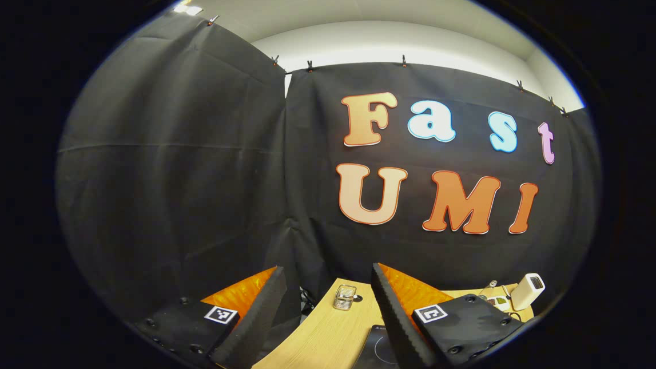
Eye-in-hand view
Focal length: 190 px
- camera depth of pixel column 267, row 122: 805 mm
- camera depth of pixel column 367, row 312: 565 mm
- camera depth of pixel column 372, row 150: 802 mm
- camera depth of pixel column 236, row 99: 591 mm
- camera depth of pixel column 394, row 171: 763 mm
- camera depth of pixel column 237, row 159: 647 mm
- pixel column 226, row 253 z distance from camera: 582 mm
